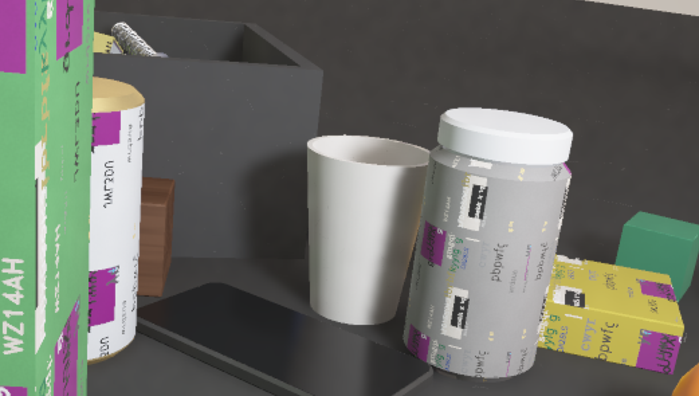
In this image, which is closer: the box at 612,314 or point 102,145? Use a full sentence.
Weighing the box at 612,314 against point 102,145 for camera distance, the nearer is point 102,145.
Find the distance between the phone at 286,352 and the camera. Use a full sentence.
Measured from the camera, the phone at 286,352 is 40.6 cm away.
Is the jar at 487,242 nearer than 60 cm to the camera or not?
Yes.
depth from camera for the cup at 361,224
Use a full sentence.
The range from the camera to the cup at 361,224 is 44.3 cm.
